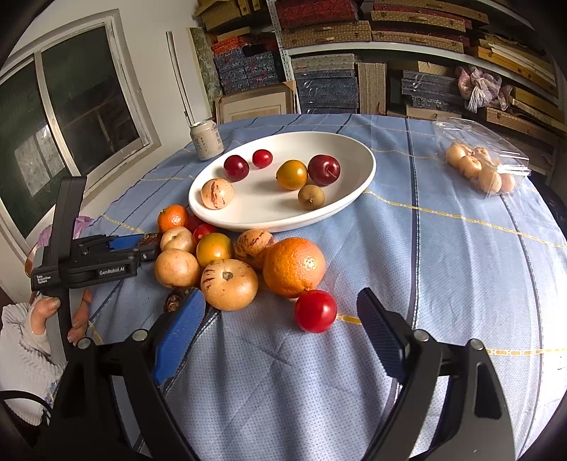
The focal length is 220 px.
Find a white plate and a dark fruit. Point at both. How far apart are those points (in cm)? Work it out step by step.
White plate: at (260, 204), depth ≈ 27.5 cm
Dark fruit: at (323, 168), depth ≈ 25.4 cm
Difference in the image plane ≈ 8.8 cm
Depth difference = 27.5 − 25.4 = 2.1 cm
Distance = √(difference in the image plane² + depth difference²) = √(8.8² + 2.1²) = 9.0 cm
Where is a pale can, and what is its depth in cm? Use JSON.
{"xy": [205, 135], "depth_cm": 43.0}
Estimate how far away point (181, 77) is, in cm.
114.9
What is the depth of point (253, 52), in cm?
121.0
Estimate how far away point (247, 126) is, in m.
0.640
